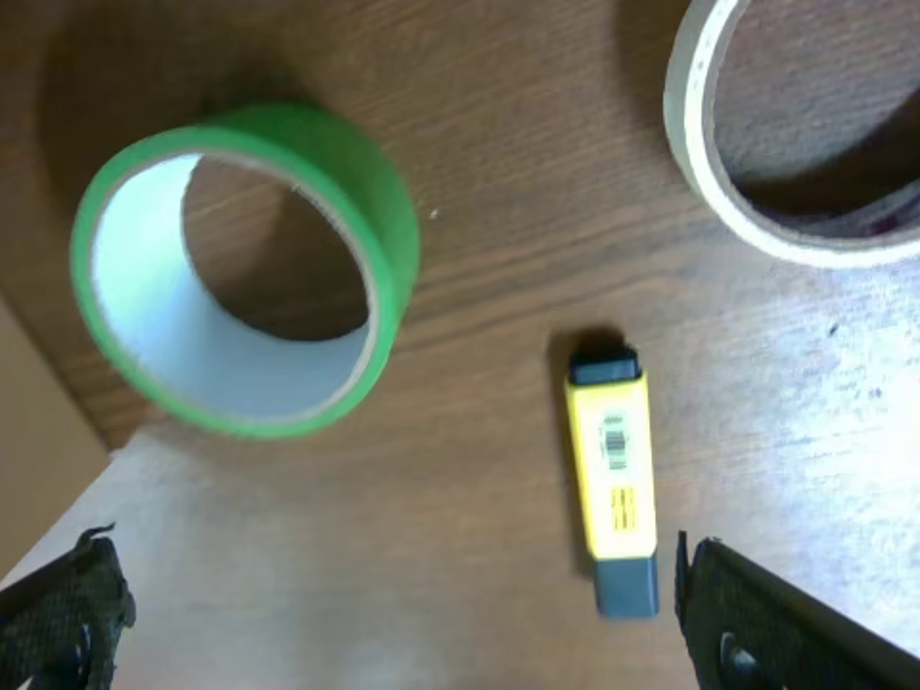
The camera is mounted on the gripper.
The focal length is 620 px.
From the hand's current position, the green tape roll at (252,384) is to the left.
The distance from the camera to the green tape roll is 206 mm.
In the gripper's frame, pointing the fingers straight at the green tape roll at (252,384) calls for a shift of 52 mm left and 27 mm down.
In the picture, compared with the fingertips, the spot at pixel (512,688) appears lower.
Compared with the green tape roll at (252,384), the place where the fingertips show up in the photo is lower.
